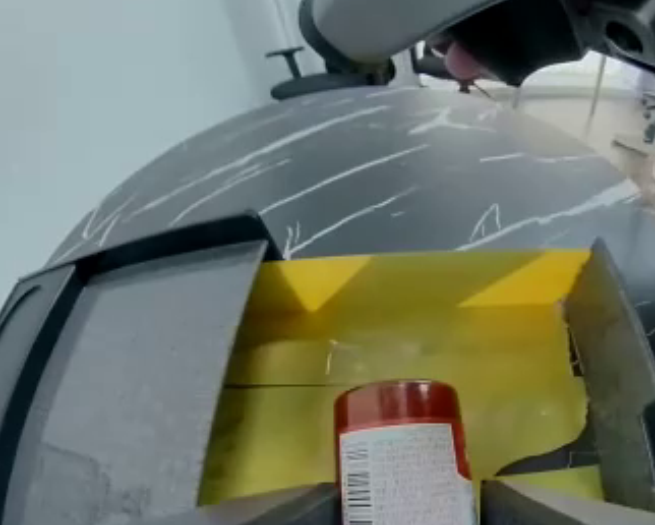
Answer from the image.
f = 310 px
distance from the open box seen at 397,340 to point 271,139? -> 14.2 inches.
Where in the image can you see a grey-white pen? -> Can't see any grey-white pen.
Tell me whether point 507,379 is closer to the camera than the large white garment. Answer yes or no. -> No large white garment visible.
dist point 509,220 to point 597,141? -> 65.7 inches.
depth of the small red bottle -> 2.6 inches.
